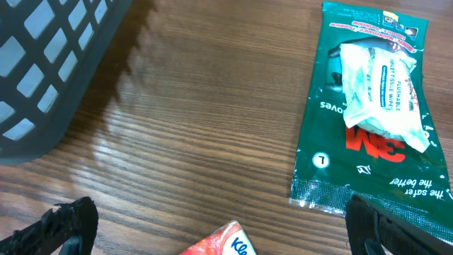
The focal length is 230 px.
Seen from the gripper's frame, the fingertips reach the red-and-white packet by moving 2mm to the right, 82mm down and 48mm forward.
